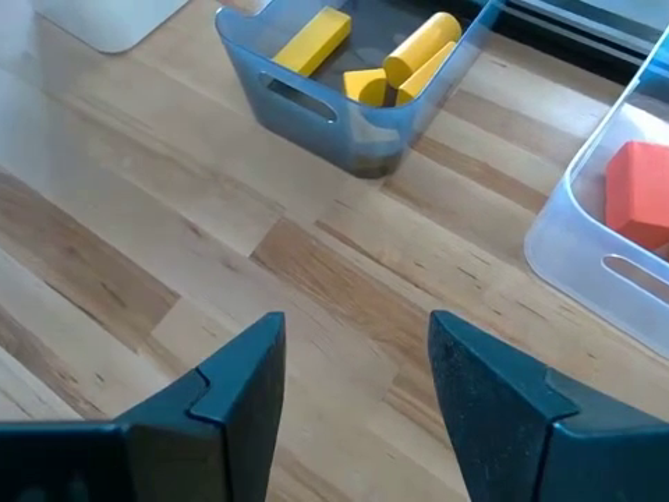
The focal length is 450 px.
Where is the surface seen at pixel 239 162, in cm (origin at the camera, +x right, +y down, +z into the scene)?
(-7.0, -6.5, 32.7)

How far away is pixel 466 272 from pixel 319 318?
0.323 feet

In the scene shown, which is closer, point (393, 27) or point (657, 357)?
point (657, 357)

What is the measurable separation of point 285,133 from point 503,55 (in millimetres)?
192

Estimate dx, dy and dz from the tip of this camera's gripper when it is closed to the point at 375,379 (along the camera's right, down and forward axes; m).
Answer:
(0.017, 0.056, 0.155)

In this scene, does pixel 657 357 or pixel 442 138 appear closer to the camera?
pixel 657 357

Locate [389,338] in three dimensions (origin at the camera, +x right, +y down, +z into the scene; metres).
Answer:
(0.033, 0.053, 0.275)

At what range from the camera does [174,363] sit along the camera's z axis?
267 mm

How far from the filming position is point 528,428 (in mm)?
66

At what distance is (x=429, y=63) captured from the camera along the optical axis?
0.323 m

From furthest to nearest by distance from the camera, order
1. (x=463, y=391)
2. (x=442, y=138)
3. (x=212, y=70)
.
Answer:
(x=212, y=70)
(x=442, y=138)
(x=463, y=391)

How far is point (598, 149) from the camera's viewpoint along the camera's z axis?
1.078 ft

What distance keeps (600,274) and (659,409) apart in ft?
0.287

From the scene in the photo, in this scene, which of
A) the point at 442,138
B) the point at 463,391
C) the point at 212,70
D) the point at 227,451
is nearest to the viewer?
the point at 227,451

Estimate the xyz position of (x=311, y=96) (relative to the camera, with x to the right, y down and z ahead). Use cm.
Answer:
(-1.4, -9.0, 26.5)

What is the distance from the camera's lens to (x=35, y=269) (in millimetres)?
292

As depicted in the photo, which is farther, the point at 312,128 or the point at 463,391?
the point at 312,128

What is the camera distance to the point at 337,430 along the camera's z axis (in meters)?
0.253

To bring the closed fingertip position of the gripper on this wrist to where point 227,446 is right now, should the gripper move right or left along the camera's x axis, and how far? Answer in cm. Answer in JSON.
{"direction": "left", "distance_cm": 2.1}

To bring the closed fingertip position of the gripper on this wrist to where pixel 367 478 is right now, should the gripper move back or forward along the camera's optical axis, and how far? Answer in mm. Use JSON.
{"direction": "forward", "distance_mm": 134}

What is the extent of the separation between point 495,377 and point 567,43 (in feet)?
1.209

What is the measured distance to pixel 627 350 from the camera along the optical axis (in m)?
0.272

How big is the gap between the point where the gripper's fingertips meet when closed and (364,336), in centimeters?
16.9

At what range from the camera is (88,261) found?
295mm

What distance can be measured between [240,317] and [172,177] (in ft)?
0.389

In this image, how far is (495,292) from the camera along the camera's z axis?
28.7cm

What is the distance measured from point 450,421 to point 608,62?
0.364 metres
